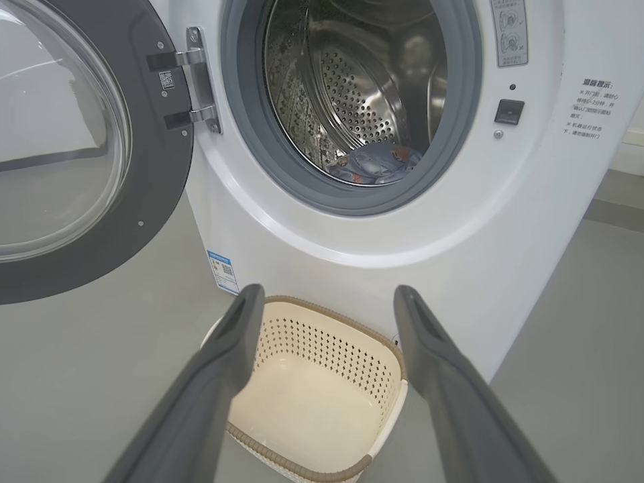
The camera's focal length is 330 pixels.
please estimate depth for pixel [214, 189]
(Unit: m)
approx. 0.554 m
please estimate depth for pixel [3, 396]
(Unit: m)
approx. 0.559 m
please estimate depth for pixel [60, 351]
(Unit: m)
approx. 0.634 m
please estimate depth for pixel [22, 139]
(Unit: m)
approx. 0.340 m
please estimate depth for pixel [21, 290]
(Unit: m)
approx. 0.414 m
